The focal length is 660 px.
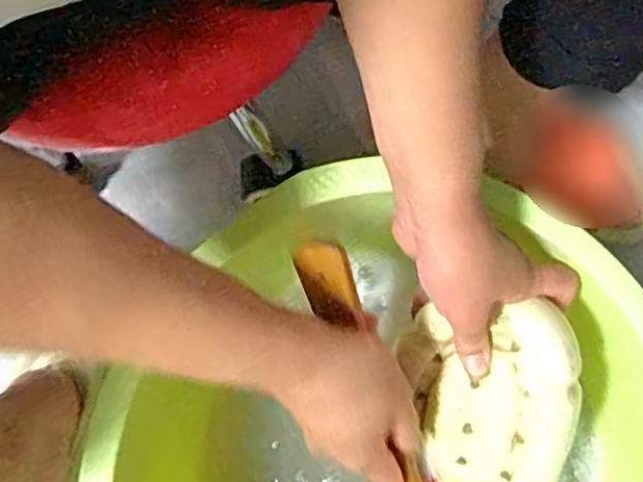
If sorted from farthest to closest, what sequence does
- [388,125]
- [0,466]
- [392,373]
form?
[0,466]
[392,373]
[388,125]

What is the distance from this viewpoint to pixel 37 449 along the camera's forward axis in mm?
575

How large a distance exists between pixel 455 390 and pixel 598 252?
132 millimetres

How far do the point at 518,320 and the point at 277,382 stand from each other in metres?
0.156

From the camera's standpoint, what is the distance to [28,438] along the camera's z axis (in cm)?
57.2

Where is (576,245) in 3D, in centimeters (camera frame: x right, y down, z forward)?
(17.2, 0.2, 43.1)

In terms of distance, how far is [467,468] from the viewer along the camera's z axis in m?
0.461

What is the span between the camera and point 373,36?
31.5 cm

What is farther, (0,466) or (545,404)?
(0,466)

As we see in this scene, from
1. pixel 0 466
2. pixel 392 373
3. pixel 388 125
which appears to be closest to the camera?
pixel 388 125

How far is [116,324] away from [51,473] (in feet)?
1.071

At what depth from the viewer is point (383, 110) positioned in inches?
13.43

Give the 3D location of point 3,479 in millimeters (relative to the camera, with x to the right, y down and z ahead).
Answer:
(-225, 166, 542)

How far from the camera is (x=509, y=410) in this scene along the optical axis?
1.420 feet

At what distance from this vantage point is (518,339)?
42.1cm

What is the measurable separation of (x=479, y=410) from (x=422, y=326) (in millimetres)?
64

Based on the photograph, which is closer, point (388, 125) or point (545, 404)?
point (388, 125)

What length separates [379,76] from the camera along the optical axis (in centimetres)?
32.8

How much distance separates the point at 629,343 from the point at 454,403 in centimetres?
12.2

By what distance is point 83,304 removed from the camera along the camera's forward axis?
0.969ft

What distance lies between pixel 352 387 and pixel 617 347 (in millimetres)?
190

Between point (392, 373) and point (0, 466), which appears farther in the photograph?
point (0, 466)

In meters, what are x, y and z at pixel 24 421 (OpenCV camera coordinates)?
(-0.227, 0.134, 0.575)
